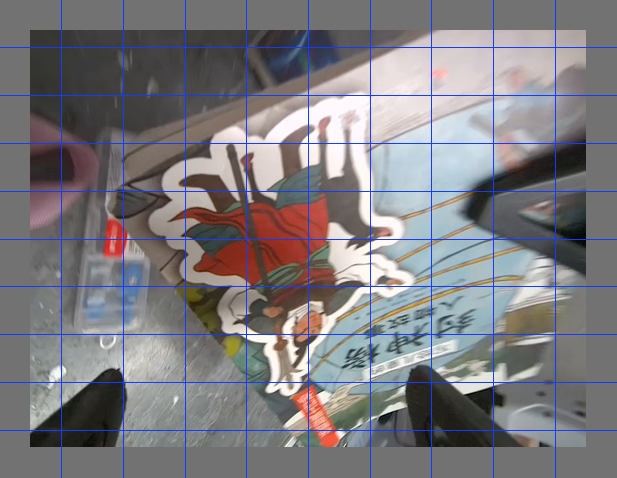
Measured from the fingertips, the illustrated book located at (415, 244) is 76 mm away.
